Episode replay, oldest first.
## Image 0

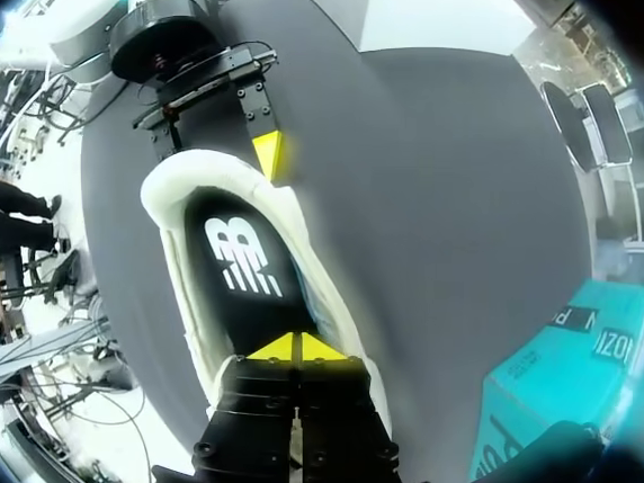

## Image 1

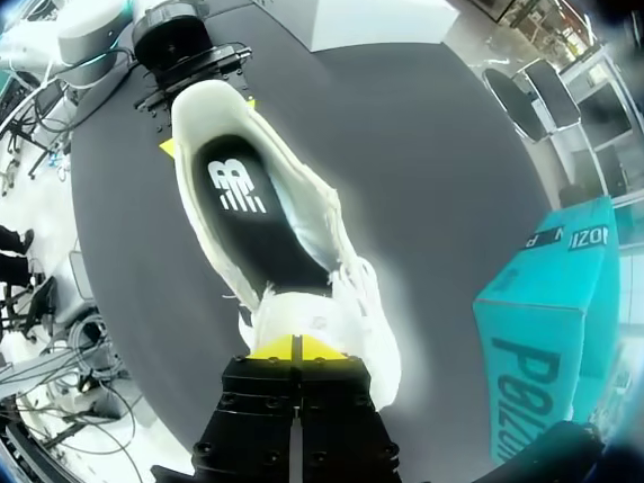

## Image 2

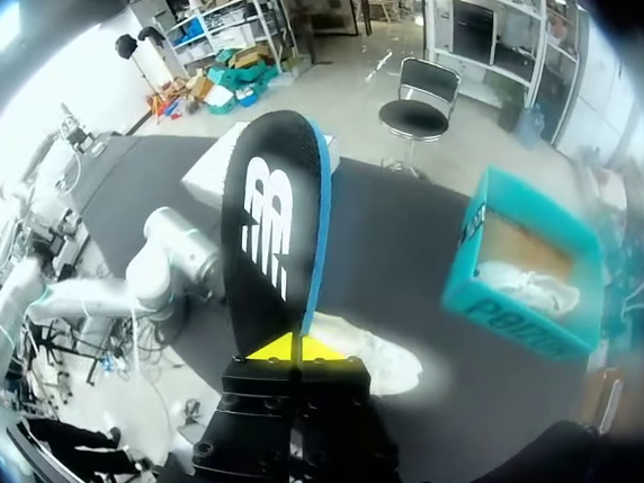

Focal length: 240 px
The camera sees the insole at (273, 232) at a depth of 12.8 centimetres.
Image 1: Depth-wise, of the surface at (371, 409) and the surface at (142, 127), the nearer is the surface at (371, 409).
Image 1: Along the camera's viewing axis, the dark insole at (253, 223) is 18.2 centimetres out.
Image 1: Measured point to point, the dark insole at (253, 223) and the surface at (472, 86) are 43.9 centimetres apart.
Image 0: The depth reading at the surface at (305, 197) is 19.3 centimetres.
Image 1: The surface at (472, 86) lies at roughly 29.5 centimetres from the camera.
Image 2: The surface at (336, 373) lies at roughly 8.0 centimetres from the camera.
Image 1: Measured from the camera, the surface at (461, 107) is 27.9 centimetres away.
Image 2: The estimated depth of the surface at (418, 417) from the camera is 33.9 centimetres.
